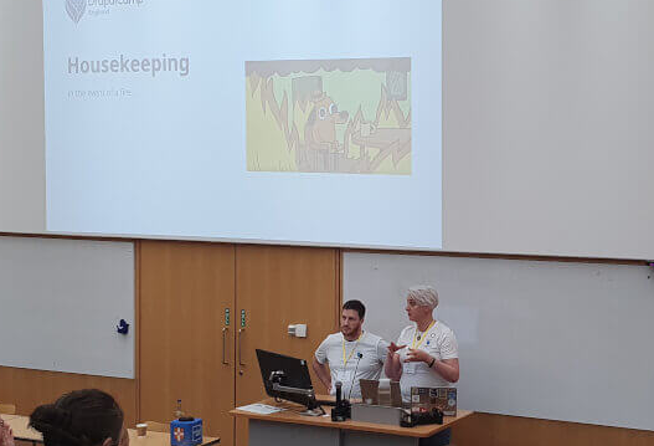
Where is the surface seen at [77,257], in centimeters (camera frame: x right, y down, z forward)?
(-210, 29, 903)

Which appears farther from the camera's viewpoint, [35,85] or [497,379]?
[35,85]

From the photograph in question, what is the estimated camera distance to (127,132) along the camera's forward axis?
341 inches

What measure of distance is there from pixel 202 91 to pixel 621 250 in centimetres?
336

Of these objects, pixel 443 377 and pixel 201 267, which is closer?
pixel 443 377

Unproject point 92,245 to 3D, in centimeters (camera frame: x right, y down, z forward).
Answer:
(-196, 19, 895)

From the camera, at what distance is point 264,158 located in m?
8.15

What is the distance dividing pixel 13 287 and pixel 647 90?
18.0ft

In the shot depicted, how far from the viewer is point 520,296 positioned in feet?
24.4

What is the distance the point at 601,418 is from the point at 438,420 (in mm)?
1242

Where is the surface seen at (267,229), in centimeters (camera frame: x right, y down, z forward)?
(-45, 5, 816)

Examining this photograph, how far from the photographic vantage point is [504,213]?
7.44 meters

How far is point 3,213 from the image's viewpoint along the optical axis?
363 inches

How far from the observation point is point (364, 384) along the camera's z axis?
686 cm

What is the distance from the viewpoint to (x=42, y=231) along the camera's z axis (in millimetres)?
9062

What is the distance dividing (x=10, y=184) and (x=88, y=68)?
49.5 inches

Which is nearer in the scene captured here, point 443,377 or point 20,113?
point 443,377

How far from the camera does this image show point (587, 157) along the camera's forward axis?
720 centimetres

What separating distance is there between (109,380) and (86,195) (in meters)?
1.55

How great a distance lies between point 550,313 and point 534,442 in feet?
2.97

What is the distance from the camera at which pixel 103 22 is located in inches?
343
